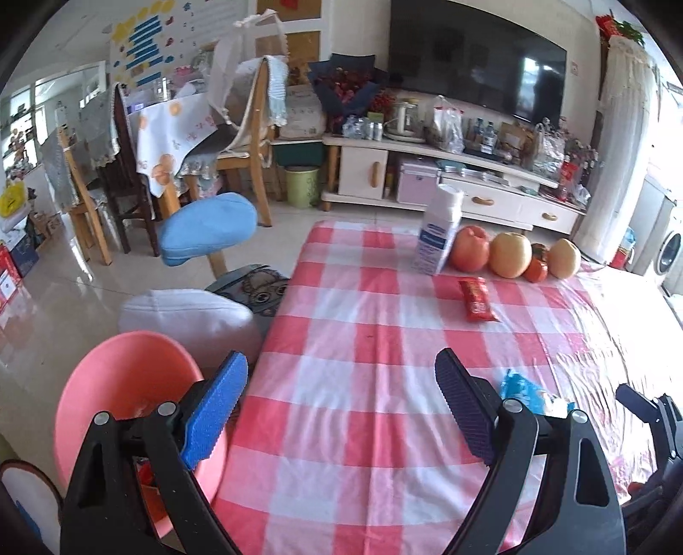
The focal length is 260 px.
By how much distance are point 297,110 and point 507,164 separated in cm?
127.0

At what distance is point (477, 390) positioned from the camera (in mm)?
78

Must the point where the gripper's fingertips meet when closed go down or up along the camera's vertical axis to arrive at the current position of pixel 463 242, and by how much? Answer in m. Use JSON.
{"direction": "up", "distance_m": 0.098}

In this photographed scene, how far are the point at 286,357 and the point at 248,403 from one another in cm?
6.7

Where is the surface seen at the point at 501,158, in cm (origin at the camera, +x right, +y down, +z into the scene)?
(93.1, -72.9, 121.8)

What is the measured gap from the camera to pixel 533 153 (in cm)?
112.9

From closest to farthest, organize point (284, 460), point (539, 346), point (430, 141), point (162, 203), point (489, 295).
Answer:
point (284, 460) < point (539, 346) < point (489, 295) < point (162, 203) < point (430, 141)

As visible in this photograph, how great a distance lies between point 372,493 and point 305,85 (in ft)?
5.534

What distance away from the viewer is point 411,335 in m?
0.304

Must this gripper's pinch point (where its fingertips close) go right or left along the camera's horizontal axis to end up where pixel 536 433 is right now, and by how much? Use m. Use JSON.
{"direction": "right", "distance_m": 0.056}

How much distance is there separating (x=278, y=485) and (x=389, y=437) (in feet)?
0.360

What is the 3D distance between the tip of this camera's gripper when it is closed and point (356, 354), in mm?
158

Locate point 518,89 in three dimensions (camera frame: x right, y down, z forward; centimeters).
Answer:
(109.5, -120.7, 102.1)

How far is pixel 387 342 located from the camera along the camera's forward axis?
0.972 ft

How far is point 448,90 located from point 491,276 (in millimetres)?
1390

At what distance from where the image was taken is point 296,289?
0.358 meters

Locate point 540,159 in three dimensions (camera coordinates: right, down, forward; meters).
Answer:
(1.175, -0.731, 1.111)

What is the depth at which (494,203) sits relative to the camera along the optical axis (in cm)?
131.4

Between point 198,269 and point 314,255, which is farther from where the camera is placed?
point 198,269

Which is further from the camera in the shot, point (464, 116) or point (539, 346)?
point (464, 116)

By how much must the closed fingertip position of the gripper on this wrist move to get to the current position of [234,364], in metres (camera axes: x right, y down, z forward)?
(-0.046, 0.000, -0.030)

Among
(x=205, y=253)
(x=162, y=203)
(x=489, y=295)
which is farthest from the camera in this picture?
(x=162, y=203)

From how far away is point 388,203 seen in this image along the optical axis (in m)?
1.395

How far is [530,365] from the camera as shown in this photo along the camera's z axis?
0.264m

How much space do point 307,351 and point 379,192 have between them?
126.3 centimetres

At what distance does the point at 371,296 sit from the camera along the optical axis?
35.3 centimetres

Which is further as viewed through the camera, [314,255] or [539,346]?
[314,255]
